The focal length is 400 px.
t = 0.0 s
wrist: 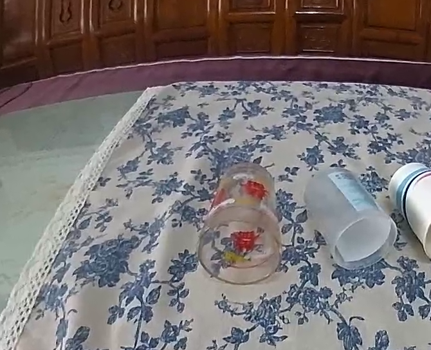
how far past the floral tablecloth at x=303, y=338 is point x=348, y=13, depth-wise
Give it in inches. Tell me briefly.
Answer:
Roughly 37.3 inches.
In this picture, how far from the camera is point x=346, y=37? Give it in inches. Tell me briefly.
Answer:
48.6 inches.
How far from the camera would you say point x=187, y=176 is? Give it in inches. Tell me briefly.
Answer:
18.0 inches.
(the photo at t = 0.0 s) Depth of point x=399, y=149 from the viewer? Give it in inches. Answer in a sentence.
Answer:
It's 18.9 inches away.
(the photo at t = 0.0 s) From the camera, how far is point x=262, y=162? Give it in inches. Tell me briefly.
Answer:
Looks like 18.7 inches.
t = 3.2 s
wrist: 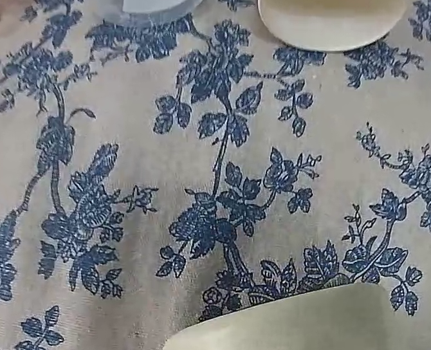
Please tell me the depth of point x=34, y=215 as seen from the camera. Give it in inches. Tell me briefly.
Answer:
About 5.9 inches.
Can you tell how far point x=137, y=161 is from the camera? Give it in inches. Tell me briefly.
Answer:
Looks like 6.4 inches.
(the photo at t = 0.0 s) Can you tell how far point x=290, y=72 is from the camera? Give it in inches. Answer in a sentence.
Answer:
I'd say 44.0 inches.
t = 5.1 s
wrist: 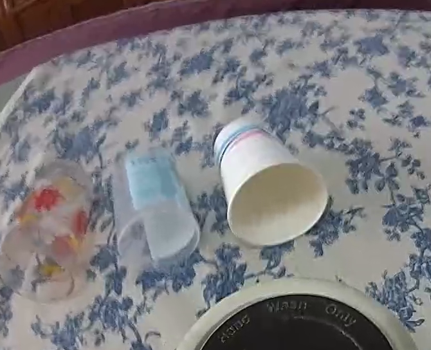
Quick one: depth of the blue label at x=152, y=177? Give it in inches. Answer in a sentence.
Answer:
The depth is 11.1 inches.
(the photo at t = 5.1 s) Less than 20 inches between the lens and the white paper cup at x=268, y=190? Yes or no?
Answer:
yes
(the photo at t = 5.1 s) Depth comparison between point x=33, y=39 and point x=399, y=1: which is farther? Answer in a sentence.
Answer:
Point x=33, y=39 sits farther back.
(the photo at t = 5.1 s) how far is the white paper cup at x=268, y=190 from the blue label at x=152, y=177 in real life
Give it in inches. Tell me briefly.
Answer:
Just about 3.3 inches.
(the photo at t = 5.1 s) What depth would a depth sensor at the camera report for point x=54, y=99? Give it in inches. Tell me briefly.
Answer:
21.6 inches, roughly.
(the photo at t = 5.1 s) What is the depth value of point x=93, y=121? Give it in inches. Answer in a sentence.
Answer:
I'd estimate 18.4 inches.
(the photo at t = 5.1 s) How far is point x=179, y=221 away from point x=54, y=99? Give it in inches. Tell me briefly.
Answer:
Roughly 15.0 inches in a straight line.
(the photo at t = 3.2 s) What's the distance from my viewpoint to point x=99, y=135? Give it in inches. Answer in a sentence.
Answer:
It's 6.5 inches away.
